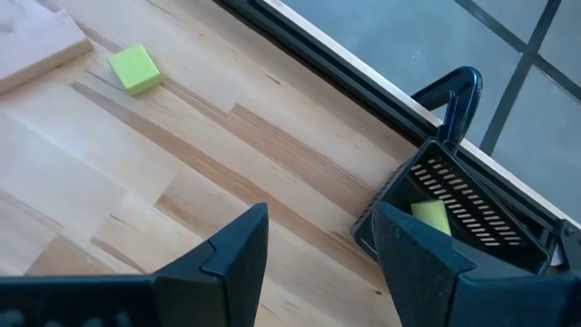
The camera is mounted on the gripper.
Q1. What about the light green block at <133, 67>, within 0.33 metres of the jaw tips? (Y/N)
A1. Y.

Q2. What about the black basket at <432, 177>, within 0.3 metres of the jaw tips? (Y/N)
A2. Y.

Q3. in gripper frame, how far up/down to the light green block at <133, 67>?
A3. 0.046 metres up.

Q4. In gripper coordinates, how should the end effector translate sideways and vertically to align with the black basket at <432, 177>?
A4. 0.117 metres right / 0.052 metres down.

